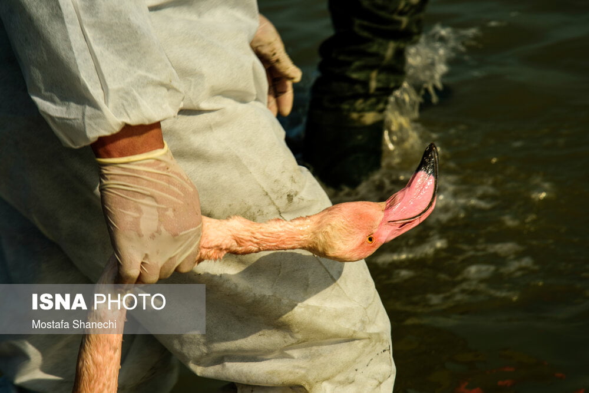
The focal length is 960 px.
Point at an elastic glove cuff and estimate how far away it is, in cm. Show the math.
Position in the image: (135, 157)
Opposite edges: (97, 162), (168, 149)
Size in pixels = sqrt((168 - 97)^2 + (162 - 149)^2) = 72 px
Actual size ≈ 6.9 cm
Depth = focal length * actual size / size in pixels = 960 * 6.9 / 72 = 92.0 cm
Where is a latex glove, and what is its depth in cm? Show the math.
Position in the image: (151, 215)
Opposite edges: (138, 154), (164, 277)
Size in pixels = sqrt((164 - 138)^2 + (277 - 154)^2) = 126 px
Actual size ≈ 12.0 cm
Depth = focal length * actual size / size in pixels = 960 * 12.0 / 126 = 91.4 cm
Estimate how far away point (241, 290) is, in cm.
104.4
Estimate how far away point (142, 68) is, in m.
0.892
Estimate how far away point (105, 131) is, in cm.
88.2
